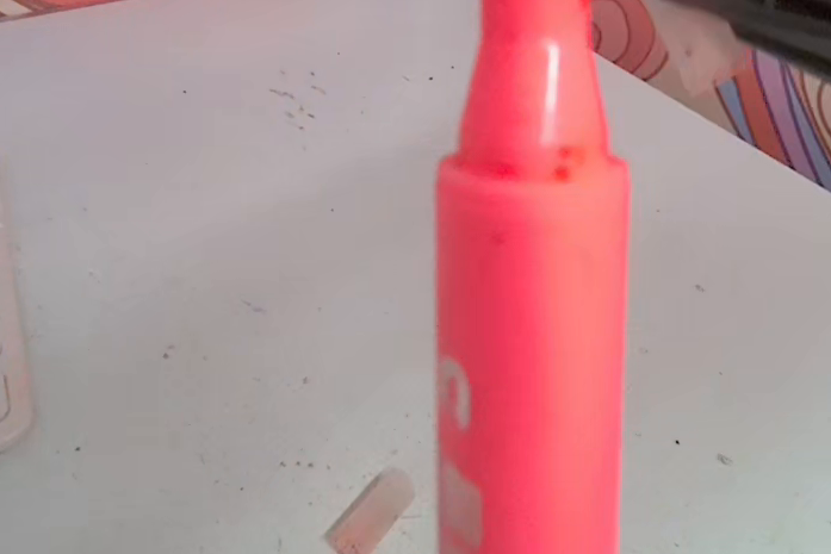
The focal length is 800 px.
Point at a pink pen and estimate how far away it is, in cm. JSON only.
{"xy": [503, 399], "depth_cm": 5.7}
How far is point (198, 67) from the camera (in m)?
0.56
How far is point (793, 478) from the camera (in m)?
0.41
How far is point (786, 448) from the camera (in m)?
0.42
